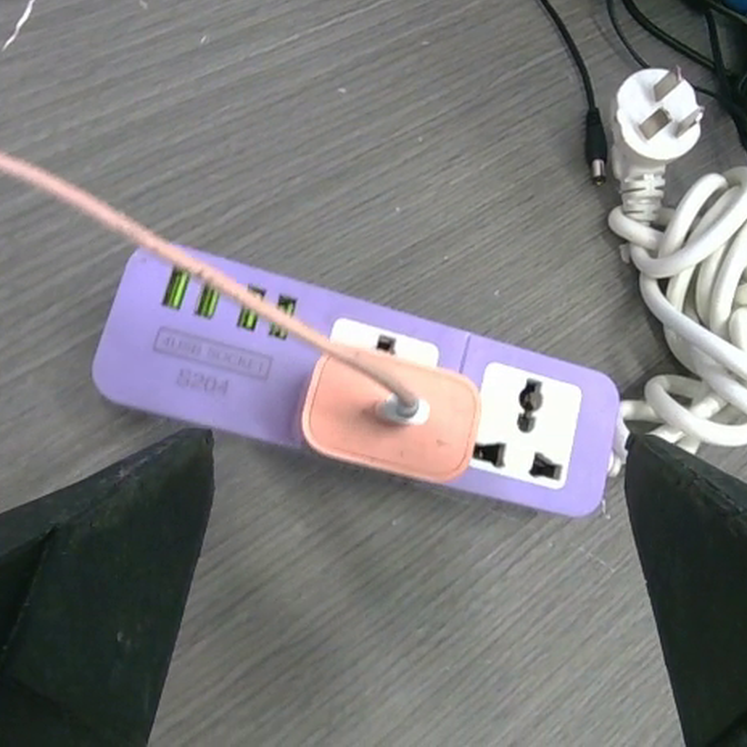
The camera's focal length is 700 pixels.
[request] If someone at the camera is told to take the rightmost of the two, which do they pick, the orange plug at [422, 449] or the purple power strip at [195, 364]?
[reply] The orange plug.
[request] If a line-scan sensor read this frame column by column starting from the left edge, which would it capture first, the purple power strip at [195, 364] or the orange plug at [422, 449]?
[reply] The purple power strip.
